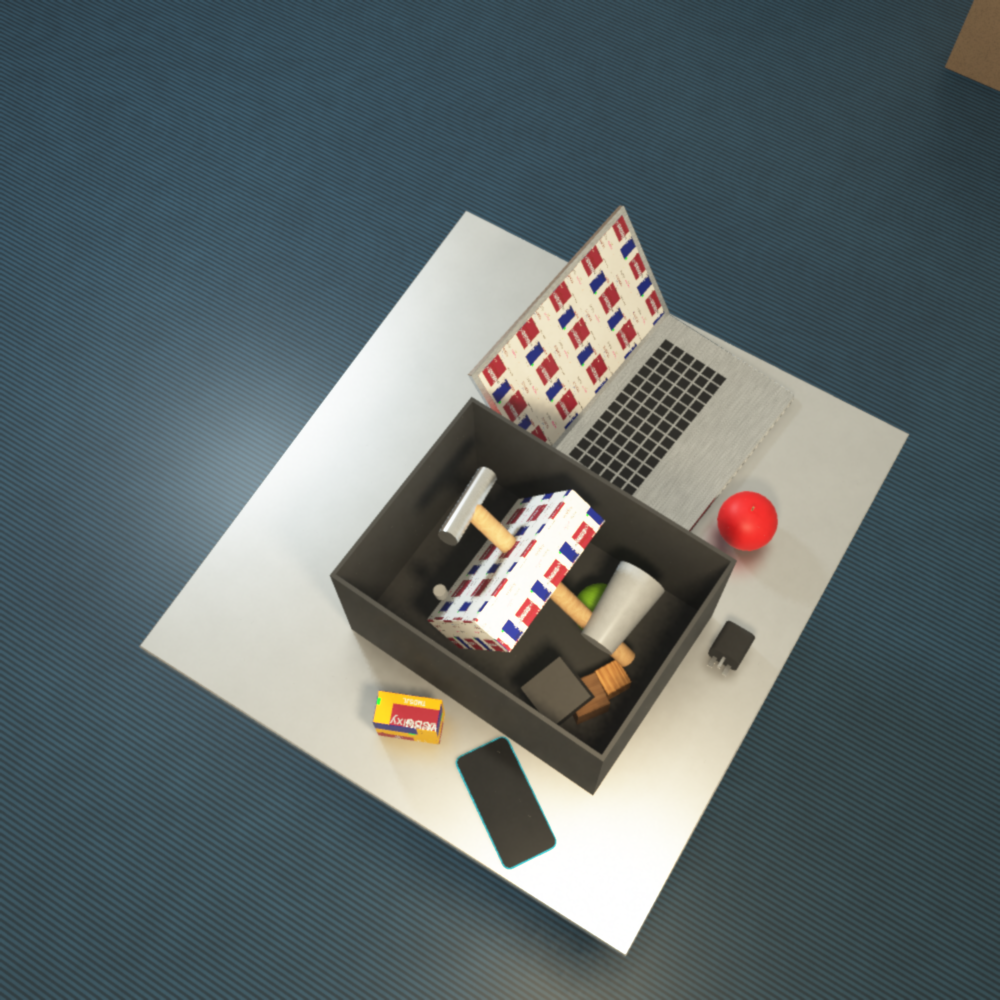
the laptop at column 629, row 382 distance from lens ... 6.2 feet
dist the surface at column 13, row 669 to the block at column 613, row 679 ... 4.6 feet
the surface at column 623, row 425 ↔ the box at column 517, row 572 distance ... 1.4 feet
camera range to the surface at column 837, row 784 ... 7.9 feet
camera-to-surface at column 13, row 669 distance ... 8.3 feet
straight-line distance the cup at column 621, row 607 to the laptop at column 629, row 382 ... 1.4 feet
